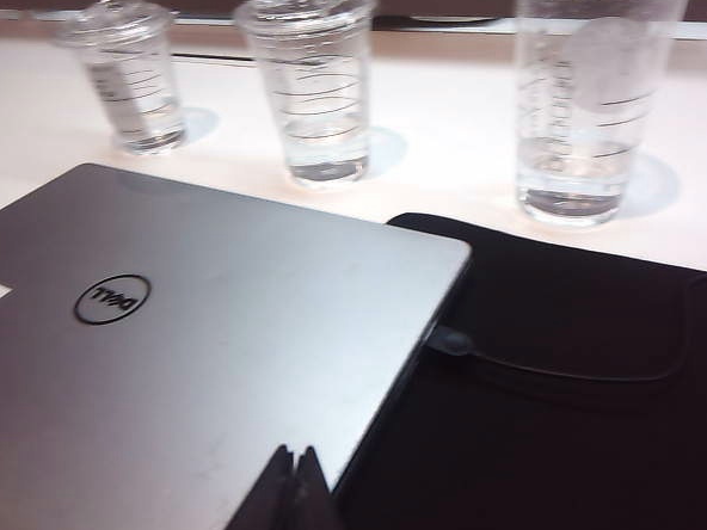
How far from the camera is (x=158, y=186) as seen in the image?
388 mm

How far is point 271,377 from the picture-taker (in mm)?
237

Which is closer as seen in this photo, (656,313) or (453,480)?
(453,480)

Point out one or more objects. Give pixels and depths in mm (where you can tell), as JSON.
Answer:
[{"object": "thin cable", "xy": [582, 374]}, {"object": "black mat", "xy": [558, 417], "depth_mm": 227}]

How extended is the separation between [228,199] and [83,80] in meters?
0.436

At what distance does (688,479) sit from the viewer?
20.2 centimetres

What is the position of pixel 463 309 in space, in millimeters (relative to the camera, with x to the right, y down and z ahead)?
(57, 23, 281)

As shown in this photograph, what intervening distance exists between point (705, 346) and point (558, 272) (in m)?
0.076

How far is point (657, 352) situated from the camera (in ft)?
0.822

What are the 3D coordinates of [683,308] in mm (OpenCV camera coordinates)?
(163, 22, 271)

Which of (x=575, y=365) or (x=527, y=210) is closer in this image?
(x=575, y=365)

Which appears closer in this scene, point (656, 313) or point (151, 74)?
point (656, 313)

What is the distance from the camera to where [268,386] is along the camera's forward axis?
23.3 cm

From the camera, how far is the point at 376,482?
8.29 inches

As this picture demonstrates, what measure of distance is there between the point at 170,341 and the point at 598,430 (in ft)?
0.633

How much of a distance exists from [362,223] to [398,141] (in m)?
0.165

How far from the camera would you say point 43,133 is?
546mm

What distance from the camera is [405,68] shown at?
603mm
